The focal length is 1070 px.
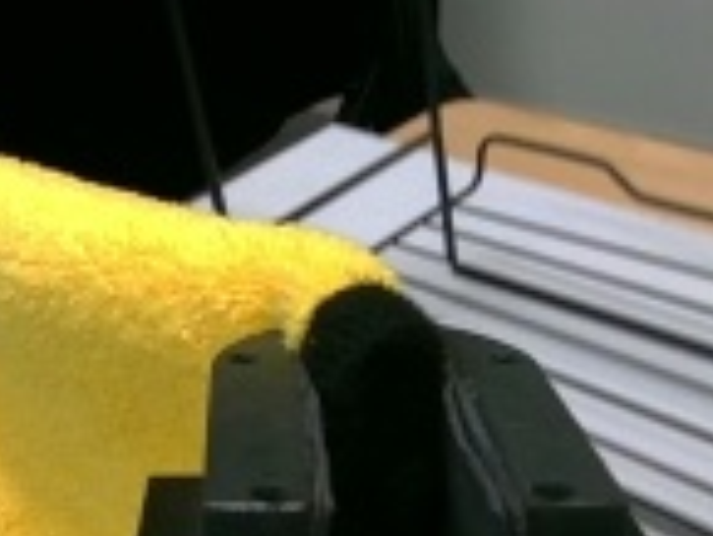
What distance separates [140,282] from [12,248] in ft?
0.131

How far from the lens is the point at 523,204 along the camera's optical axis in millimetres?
492

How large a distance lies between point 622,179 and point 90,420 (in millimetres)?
427

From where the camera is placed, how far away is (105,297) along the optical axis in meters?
0.124

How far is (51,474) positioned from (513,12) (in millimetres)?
1739

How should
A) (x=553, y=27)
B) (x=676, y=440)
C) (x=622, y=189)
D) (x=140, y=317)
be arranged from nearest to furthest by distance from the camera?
(x=140, y=317) → (x=676, y=440) → (x=622, y=189) → (x=553, y=27)

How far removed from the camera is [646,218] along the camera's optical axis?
46.5 centimetres

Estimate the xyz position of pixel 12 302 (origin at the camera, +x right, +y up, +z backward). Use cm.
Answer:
(-4.6, -0.5, -14.1)

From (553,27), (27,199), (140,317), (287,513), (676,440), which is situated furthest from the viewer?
(553,27)

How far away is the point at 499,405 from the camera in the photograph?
91mm

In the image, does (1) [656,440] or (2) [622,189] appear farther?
(2) [622,189]

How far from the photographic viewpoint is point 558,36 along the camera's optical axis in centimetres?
175.0

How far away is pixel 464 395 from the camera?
9.5cm

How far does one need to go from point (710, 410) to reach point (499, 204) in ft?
0.551

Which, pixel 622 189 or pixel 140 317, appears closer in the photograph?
pixel 140 317

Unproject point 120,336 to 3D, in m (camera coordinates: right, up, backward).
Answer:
(-0.028, -0.008, -0.122)

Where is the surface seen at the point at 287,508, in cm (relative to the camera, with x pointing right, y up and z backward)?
(-0.5, -1.6, -7.1)

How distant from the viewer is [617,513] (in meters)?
0.073

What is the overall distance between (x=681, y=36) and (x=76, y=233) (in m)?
1.585

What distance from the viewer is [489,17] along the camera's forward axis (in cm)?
182.8

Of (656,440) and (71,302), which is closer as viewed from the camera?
(71,302)

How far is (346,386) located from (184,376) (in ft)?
0.095

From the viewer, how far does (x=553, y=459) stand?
0.080 meters
